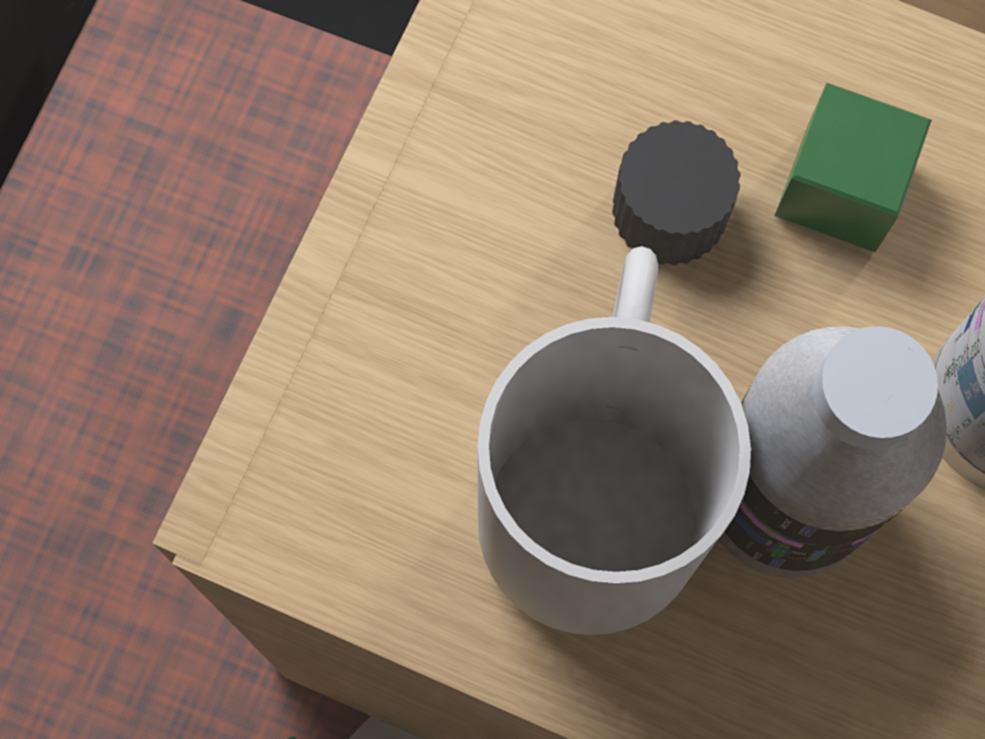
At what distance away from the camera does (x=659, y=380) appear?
1.756ft

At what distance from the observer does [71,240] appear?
1003mm

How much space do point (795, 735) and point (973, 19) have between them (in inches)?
13.80

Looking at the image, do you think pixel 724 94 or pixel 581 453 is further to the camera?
pixel 724 94

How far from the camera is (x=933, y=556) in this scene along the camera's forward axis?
0.592 meters

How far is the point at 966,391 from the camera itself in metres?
0.554

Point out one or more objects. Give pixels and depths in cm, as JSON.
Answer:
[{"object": "cap", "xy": [675, 191], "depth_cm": 59.3}, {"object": "mug", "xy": [608, 466], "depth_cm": 59.5}]

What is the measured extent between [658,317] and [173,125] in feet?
1.611

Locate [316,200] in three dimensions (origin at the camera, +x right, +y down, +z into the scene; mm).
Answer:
(-100, -96, 1011)

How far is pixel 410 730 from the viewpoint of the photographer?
90.7 cm

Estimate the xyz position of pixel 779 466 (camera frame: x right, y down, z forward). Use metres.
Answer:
(0.080, 0.027, 0.491)

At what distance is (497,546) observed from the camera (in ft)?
1.715

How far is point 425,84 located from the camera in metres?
0.636

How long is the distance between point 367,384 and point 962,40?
25.0 centimetres

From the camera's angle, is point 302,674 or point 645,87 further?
point 302,674

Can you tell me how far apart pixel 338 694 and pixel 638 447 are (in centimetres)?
33.4

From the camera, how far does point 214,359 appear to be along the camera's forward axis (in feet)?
3.231

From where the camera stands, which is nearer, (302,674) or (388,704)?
(388,704)
